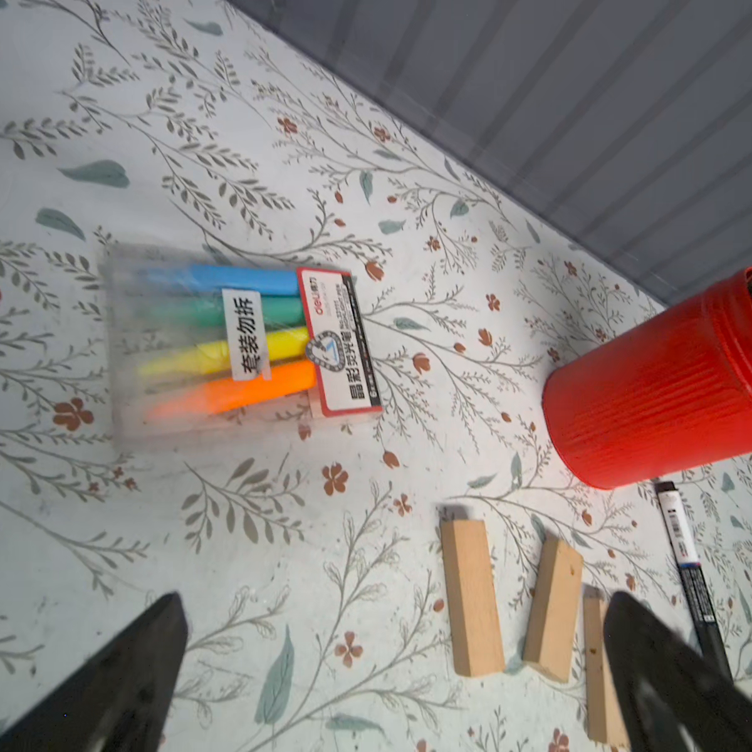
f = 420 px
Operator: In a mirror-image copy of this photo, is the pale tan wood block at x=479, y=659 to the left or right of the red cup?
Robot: right
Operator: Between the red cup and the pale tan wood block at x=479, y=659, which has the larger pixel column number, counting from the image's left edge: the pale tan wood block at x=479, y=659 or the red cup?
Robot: the red cup
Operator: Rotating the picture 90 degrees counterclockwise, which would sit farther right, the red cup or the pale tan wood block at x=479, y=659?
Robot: the pale tan wood block
